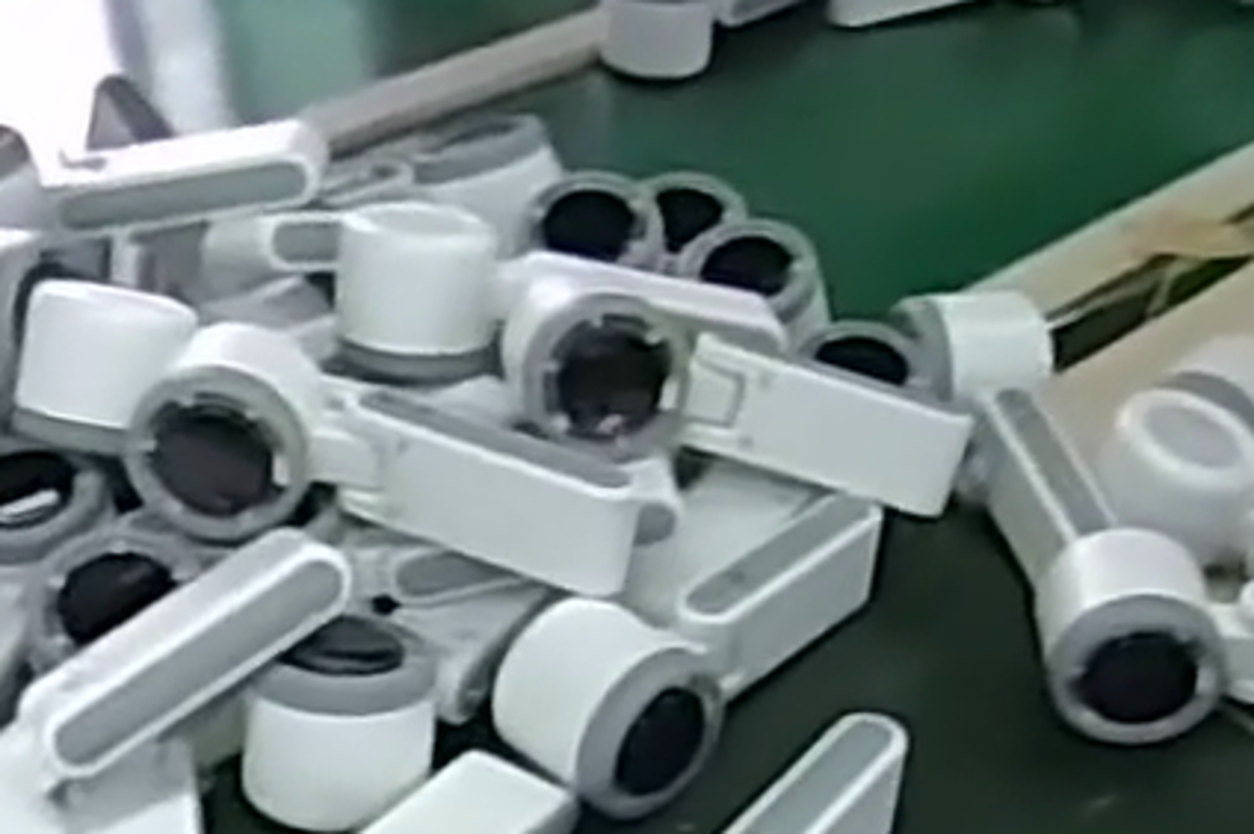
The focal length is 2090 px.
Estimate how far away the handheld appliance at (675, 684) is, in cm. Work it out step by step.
Opposite edges: (871, 505), (582, 804)
Physical span ≈ 14.0 cm
Span in the image = sqrt((871 - 582)^2 + (804 - 505)^2) = 416 px
Depth = focal length * physical span / span in the image = 2090 * 14.0 / 416 = 70.3 cm
